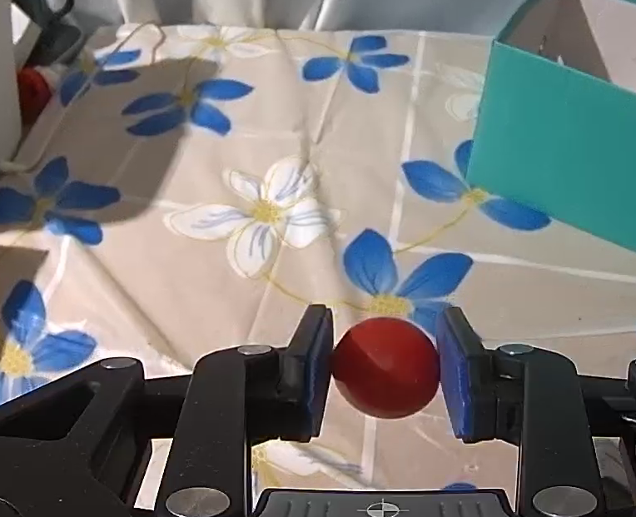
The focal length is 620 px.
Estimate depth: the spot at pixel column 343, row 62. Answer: 0.534 meters.
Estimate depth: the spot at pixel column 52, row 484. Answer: 0.067 meters.
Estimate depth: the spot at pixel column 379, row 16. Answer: 0.576 meters.
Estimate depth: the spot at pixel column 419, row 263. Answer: 0.371 meters.
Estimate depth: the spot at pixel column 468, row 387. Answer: 0.104 meters.
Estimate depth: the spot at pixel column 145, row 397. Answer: 0.093 meters.
